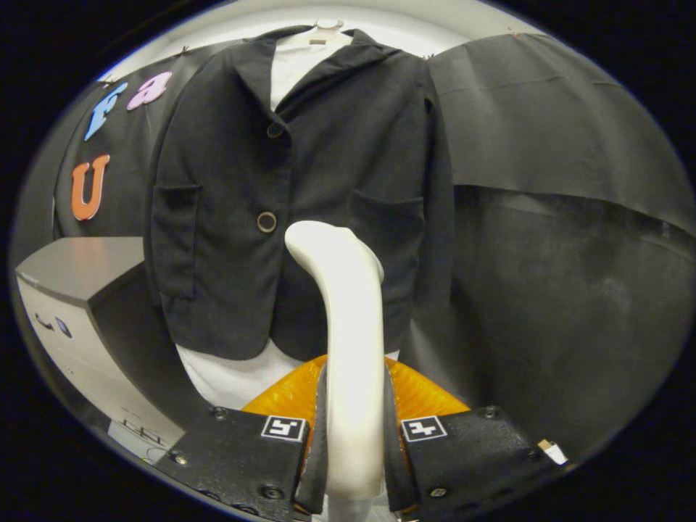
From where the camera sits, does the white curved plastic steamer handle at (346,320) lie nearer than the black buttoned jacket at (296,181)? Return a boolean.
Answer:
true
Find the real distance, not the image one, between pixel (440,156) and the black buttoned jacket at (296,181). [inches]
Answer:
7.5
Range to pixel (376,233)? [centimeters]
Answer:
25.5
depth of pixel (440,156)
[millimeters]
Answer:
264
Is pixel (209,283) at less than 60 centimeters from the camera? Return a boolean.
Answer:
true
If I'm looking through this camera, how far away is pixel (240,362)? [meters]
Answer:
0.285
